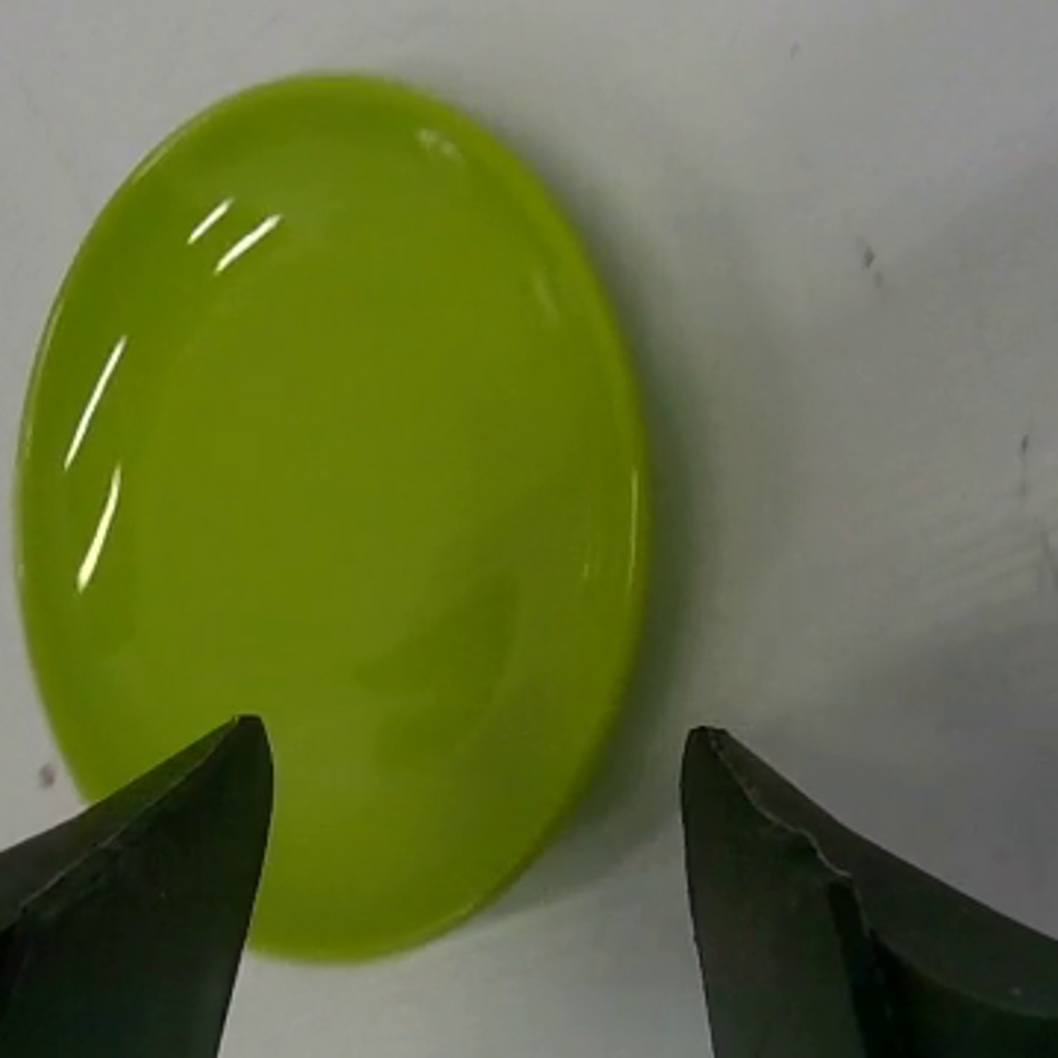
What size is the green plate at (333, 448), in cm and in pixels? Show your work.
Real size ~ 14.6 cm
Edges: (332, 77), (332, 956)
Size in the image = 956 - 77 = 879 px
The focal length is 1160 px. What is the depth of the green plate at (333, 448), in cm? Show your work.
Distance from the camera = focal length * real size / size in the image = 1160 * 14.6 / 879 = 19.3 cm
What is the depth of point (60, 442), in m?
0.235
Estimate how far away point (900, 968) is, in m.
0.073
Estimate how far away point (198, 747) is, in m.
0.134
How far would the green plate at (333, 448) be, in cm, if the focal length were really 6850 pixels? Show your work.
Distance from the camera = focal length * real size / size in the image = 6850 * 14.6 / 879 = 113.8 cm
